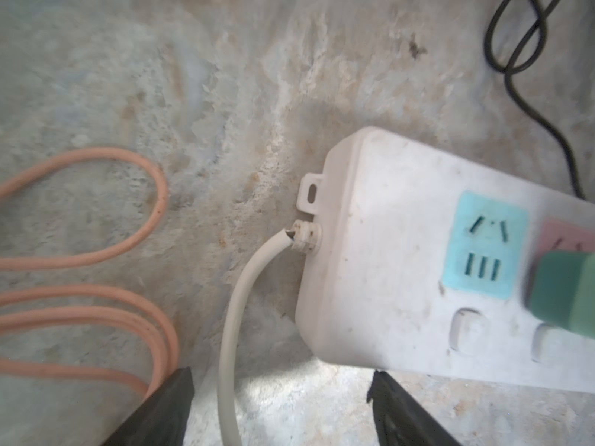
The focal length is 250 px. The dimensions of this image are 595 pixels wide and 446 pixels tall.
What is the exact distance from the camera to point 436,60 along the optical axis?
0.424ft

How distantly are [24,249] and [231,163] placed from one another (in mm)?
81

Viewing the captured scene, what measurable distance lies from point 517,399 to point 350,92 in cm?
18.6

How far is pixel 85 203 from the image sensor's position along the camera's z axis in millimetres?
89

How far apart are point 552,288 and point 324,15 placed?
138 millimetres

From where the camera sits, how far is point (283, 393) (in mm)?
110

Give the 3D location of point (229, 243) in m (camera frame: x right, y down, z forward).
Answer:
(-0.029, 0.009, 0.103)

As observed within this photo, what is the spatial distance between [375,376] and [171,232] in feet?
0.306

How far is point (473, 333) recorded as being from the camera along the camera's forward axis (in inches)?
3.90

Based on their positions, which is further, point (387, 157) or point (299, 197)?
point (299, 197)

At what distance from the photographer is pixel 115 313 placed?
0.298ft

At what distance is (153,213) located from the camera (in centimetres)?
9.5

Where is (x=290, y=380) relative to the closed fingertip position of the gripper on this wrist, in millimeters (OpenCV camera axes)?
(3, 12, 20)

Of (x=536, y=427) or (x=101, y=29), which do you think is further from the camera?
(x=536, y=427)

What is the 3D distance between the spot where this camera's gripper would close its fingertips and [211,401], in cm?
3.6

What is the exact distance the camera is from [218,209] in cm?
10.2

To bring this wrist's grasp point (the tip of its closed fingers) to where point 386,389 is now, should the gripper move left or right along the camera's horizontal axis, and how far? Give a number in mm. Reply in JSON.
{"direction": "right", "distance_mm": 36}

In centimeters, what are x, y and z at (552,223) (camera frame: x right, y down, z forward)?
(10.4, 0.0, 10.9)

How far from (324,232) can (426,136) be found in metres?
0.077

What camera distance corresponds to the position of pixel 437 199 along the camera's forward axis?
0.307 ft

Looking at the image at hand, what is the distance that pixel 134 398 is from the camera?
93 millimetres

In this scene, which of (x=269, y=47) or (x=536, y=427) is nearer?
(x=269, y=47)

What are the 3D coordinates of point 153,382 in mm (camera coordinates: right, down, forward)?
(-56, 58, 91)

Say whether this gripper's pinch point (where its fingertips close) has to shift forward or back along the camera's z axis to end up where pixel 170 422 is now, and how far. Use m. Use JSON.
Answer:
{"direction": "back", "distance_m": 0.022}

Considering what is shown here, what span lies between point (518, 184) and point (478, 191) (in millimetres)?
20
